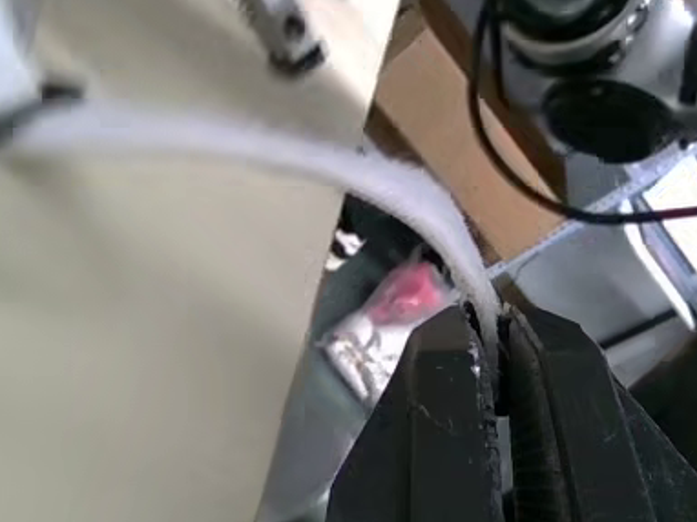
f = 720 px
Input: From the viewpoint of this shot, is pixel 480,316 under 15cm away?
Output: Yes
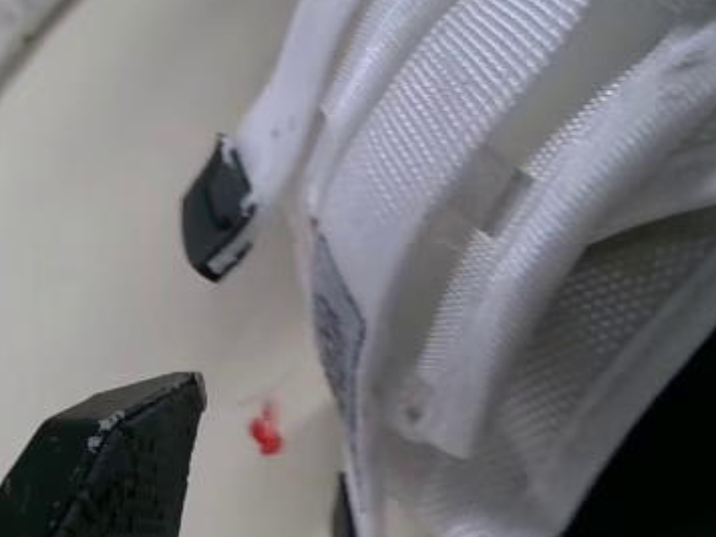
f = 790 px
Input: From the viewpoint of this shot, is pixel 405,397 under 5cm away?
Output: No
